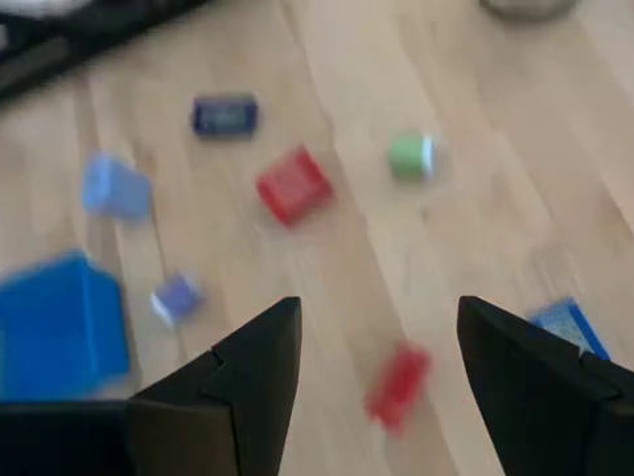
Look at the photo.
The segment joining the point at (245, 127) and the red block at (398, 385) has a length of 270 millimetres.
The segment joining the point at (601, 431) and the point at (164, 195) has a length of 429 millimetres.
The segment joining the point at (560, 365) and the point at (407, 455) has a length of 291 millimetres.
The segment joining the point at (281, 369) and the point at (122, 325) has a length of 365 millimetres.
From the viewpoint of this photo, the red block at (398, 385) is 294 millimetres away.
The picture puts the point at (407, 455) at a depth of 316 millimetres.
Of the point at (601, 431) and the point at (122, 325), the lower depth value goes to the point at (601, 431).
